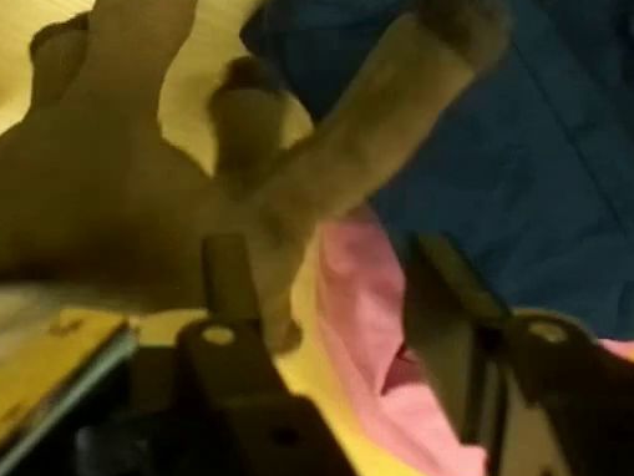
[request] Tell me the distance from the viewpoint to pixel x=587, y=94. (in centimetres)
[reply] I'd estimate 34.1 cm.
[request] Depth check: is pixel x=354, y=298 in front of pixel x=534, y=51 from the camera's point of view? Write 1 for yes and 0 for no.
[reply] 0
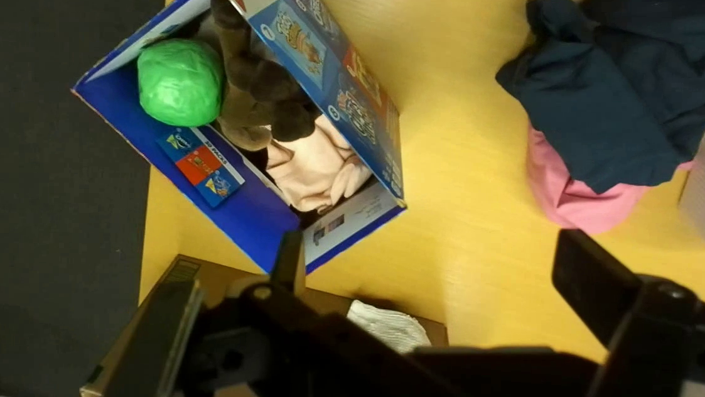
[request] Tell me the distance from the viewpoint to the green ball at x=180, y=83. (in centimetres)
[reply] I'd estimate 37.8 cm.
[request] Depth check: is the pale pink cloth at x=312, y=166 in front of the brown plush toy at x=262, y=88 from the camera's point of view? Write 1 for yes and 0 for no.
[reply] 0
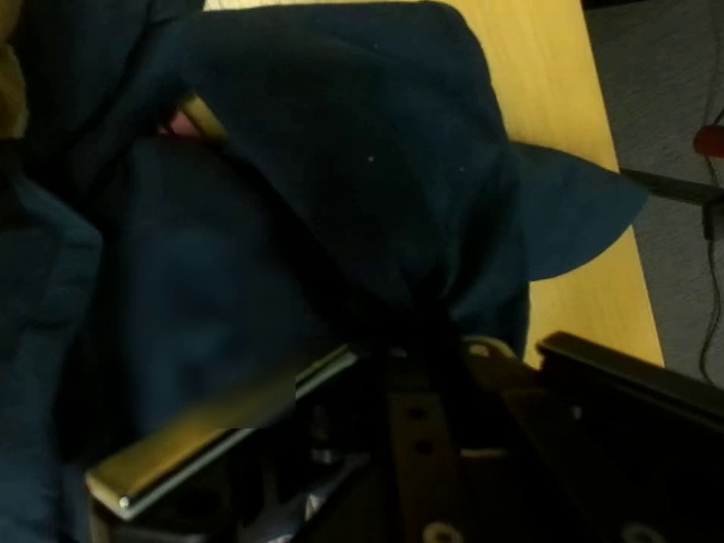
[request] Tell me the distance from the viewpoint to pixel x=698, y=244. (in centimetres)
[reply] I'd estimate 134.0 cm.
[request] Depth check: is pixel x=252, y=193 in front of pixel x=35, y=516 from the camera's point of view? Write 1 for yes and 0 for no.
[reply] 0
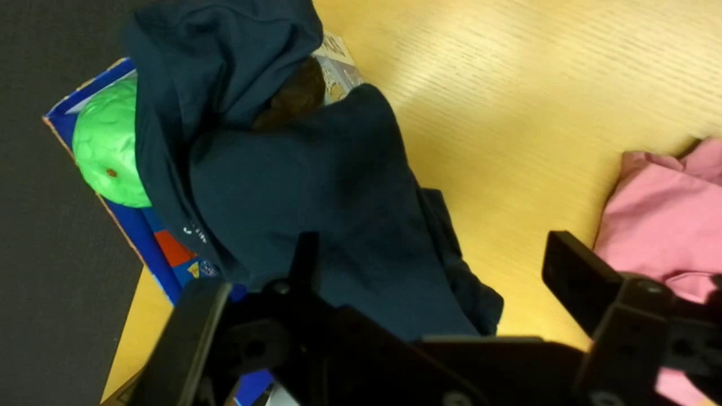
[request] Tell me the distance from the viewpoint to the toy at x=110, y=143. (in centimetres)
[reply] I'd estimate 23.4 cm.
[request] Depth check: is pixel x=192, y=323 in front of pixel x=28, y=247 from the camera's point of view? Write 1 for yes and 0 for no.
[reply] 1
